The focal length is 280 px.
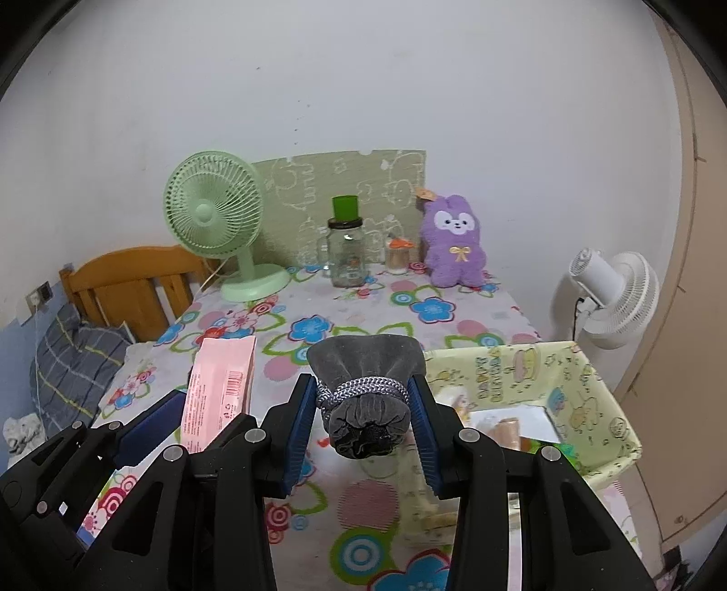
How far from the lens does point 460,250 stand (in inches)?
21.44

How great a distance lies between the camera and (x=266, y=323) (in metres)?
0.491

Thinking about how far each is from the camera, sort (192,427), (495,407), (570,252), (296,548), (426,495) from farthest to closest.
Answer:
(570,252) → (495,407) → (296,548) → (426,495) → (192,427)

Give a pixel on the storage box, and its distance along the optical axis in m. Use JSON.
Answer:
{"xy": [586, 377], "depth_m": 0.204}

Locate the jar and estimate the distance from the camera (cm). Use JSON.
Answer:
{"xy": [347, 254], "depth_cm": 55.3}

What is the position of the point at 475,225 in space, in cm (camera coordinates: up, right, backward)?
(19.0, 25.1, -56.3)

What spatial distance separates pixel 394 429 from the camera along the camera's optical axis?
0.102 m

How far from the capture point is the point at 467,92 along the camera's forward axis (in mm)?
471

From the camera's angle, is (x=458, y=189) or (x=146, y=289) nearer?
(x=458, y=189)

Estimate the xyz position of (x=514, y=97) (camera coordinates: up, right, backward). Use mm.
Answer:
(526, 377, -458)

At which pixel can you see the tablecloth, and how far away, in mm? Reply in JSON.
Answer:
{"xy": [363, 300], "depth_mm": 540}

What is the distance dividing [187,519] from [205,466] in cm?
2.0

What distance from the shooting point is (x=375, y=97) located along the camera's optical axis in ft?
1.636

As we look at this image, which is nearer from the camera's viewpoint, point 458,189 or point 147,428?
point 147,428

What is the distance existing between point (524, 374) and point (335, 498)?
0.735 feet

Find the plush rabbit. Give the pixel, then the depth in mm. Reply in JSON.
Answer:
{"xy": [454, 245], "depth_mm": 547}

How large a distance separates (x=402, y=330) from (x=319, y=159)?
1.447ft

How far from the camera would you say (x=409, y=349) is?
0.422 ft

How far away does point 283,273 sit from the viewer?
2.082ft

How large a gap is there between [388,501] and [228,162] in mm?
533

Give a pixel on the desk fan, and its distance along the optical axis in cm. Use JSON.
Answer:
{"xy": [213, 213], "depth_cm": 42.7}

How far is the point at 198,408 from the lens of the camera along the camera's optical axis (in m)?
0.121

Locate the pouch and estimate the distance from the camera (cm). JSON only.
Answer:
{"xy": [365, 391], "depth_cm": 10.4}
